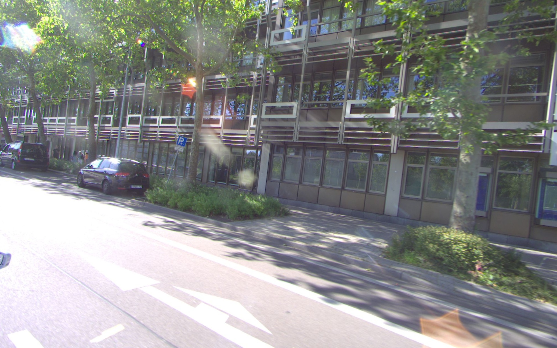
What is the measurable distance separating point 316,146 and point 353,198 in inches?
136

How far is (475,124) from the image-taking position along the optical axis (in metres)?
5.82

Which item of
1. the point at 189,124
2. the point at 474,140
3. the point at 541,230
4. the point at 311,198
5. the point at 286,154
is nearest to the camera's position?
the point at 474,140

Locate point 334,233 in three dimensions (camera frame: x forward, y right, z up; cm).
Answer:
(908, 172, -158)

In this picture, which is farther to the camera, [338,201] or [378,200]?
[338,201]

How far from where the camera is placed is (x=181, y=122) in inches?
986

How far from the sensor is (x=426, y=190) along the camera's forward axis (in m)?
12.9

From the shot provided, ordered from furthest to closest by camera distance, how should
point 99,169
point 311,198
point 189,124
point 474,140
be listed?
point 189,124 > point 311,198 > point 99,169 > point 474,140

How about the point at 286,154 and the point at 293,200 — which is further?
the point at 286,154

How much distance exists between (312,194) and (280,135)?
353 centimetres

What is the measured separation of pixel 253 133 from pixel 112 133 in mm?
17805

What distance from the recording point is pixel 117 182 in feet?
40.4

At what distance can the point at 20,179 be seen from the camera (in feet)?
46.4

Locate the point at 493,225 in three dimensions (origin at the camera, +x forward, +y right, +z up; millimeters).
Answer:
(11443, 8560, -1666)

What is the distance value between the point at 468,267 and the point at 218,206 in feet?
23.9

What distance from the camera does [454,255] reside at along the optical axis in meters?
6.42

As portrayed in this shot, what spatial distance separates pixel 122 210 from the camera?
9.12m

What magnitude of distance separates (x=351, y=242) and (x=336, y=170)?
25.2ft

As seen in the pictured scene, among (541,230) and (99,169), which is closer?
(541,230)

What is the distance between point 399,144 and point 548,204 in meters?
5.66

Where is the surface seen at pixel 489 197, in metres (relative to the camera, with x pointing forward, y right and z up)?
(11.47, 8.39, -0.62)

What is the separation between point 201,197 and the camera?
1084cm

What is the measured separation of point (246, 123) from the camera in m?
21.4
